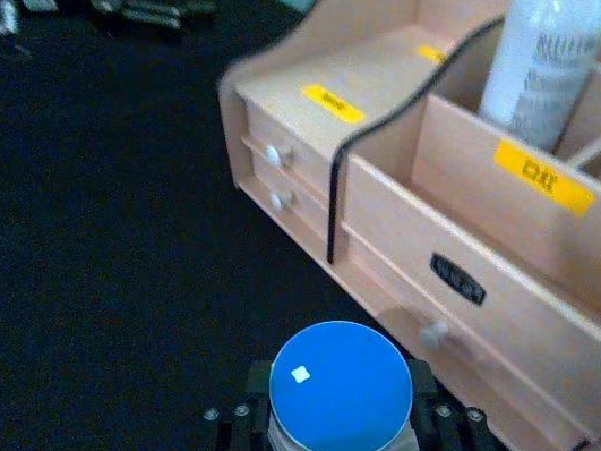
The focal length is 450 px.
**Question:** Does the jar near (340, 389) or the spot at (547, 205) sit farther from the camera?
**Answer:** Farther: the spot at (547, 205)

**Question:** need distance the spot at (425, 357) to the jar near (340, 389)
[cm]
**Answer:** About 11 cm apart.

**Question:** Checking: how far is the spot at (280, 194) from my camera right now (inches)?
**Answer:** 12 in or so.

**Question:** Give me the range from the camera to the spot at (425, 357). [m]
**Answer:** Looks like 0.24 m.

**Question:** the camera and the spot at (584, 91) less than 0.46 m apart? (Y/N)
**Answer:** Y

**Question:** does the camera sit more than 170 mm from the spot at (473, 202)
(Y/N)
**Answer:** Y

